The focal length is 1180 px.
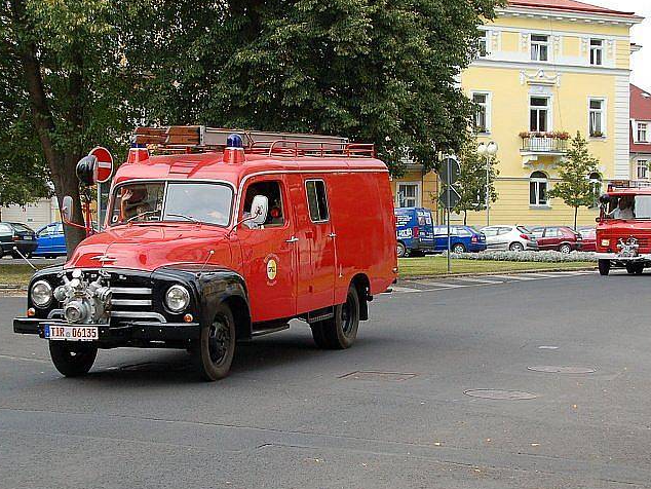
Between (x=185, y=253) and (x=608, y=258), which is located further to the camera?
(x=608, y=258)

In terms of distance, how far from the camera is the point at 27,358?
48.2 ft

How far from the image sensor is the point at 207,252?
12865 mm

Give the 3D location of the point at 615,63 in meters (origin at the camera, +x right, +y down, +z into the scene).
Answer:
(18.92, -11.82, 76.82)

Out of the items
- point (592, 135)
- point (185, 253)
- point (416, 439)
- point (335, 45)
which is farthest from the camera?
point (592, 135)

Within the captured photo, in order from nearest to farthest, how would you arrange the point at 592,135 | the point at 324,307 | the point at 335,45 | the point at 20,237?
the point at 324,307 → the point at 335,45 → the point at 20,237 → the point at 592,135

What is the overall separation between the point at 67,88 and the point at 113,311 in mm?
23667

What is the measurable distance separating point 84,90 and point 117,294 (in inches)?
918

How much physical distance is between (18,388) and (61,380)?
2.45 feet

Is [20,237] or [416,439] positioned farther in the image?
[20,237]

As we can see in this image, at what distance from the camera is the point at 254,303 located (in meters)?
13.6

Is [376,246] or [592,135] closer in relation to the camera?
[376,246]

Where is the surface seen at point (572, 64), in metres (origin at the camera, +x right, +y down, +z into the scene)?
(15.85, -11.57, 75.64)

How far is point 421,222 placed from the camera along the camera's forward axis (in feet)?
173

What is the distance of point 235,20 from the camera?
98.1ft

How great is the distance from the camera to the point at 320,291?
599 inches

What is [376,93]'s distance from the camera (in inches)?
1186

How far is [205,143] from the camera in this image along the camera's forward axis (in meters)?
15.3

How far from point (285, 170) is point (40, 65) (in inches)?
891

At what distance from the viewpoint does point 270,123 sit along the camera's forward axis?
98.6 feet

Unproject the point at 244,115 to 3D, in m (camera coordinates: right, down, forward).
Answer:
(-2.04, -3.26, 29.83)

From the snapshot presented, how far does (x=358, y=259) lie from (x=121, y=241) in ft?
15.1

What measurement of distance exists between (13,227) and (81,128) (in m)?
22.6
